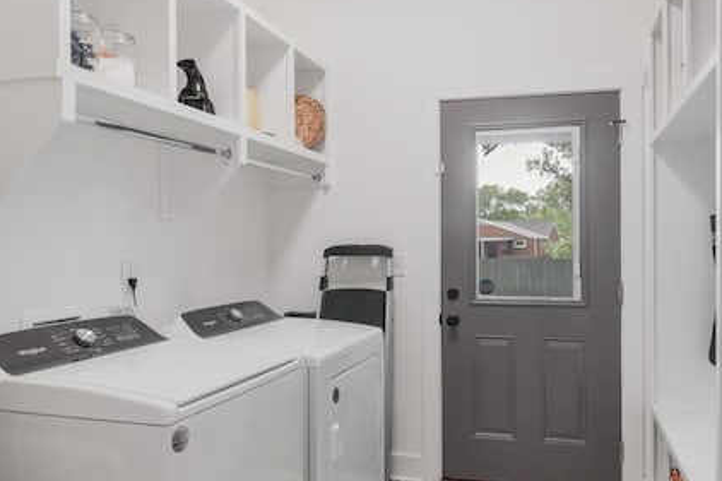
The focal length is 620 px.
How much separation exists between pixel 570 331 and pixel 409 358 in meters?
0.84

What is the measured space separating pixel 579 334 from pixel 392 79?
1.63 m

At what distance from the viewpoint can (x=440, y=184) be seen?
320cm

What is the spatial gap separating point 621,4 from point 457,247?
1418 millimetres

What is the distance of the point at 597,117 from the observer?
9.72 ft

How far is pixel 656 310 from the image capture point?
2.60m

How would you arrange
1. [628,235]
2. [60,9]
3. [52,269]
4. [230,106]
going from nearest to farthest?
[60,9] → [52,269] → [230,106] → [628,235]

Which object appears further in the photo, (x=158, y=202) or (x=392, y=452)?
(x=392, y=452)

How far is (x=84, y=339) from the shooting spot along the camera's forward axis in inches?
73.6

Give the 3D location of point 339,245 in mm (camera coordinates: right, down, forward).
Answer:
(-108, 30, 3319)

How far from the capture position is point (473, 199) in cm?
315

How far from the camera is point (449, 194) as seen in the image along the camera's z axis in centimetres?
319

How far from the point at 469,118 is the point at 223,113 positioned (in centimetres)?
131

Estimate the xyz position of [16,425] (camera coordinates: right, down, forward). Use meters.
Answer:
(-0.81, 0.44, 1.52)

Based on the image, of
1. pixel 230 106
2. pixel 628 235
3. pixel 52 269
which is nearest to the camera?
pixel 52 269

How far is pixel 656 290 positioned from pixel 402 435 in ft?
4.89

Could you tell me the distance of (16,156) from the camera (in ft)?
5.46

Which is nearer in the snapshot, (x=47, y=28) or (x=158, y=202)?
(x=47, y=28)

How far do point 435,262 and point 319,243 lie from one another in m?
0.66

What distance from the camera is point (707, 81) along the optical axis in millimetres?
1560

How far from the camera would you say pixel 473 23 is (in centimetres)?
318

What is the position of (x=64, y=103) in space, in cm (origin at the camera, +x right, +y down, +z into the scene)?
(-73, -34, 161)
